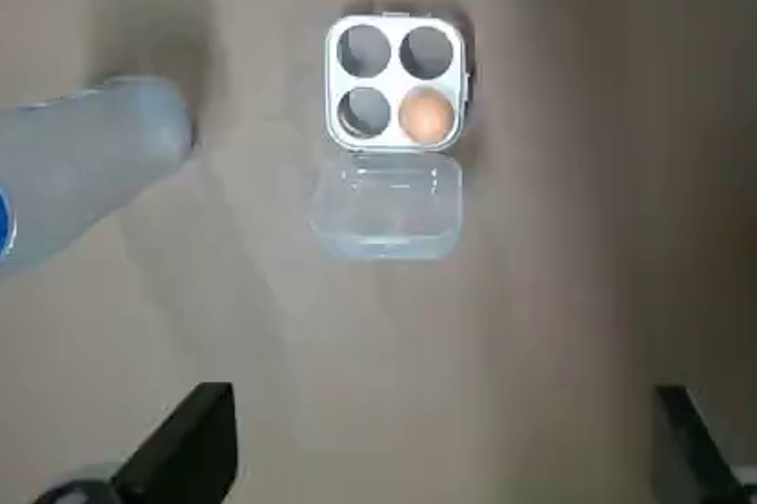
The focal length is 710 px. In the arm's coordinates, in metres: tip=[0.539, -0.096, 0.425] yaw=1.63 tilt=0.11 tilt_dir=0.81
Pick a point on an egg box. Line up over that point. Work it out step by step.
Egg box: pixel (386, 202)
Where the gripper would land: (444, 129)
Gap right in the image ≈ -0.042 m
Gap up in the image ≈ -0.048 m
Image right, in the arm's axes = (cos(yaw), sin(yaw)) = (cos(1.63), sin(1.63)) = (-0.059, 0.998)
Image up, in the arm's axes = (-sin(yaw), cos(yaw)) = (-0.998, -0.059)
Move = gap right · image right + gap up · image up = -0.042 · (-0.059, 0.998) + (-0.048) · (-0.998, -0.059) = (0.050, -0.039) m
Target = tip + move = (0.539, -0.096) + (0.050, -0.039) = (0.589, -0.135) m
Length of the move = √(0.050² + (-0.039)²) = 0.063 m
Lined up before moving (within 0.02 m)? 0.063 ≥ 0.02, so no
